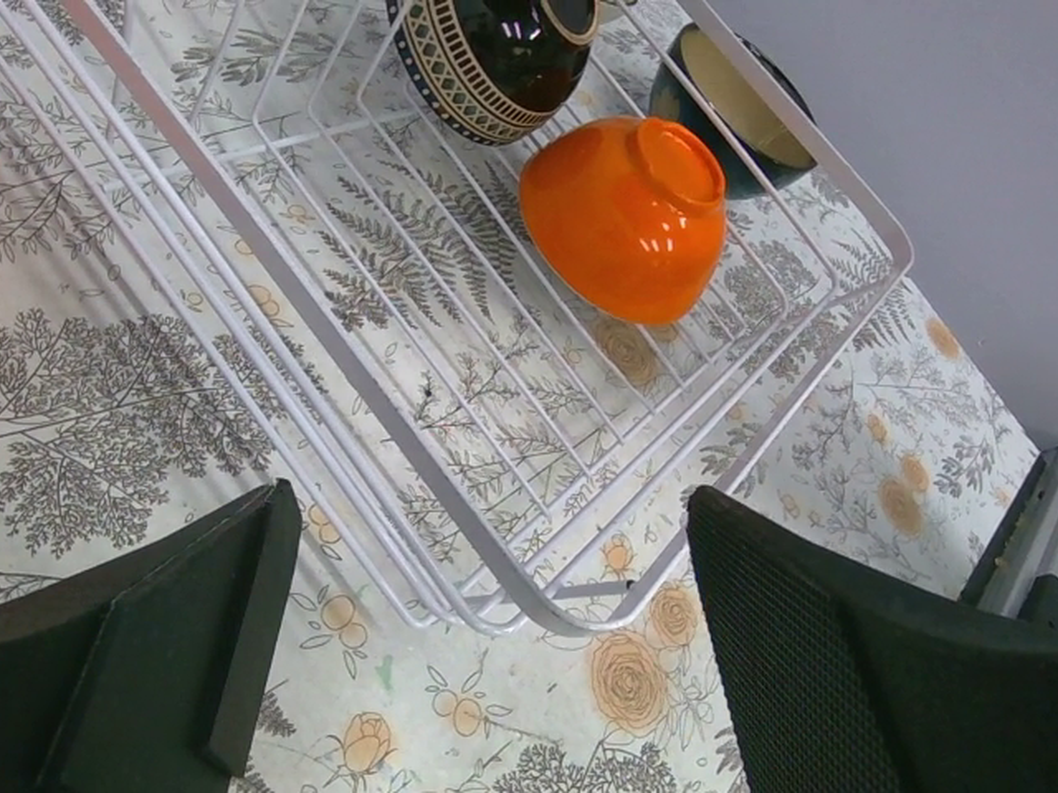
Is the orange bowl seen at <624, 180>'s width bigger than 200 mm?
No
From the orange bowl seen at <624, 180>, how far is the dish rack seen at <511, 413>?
Looks like 120 mm.
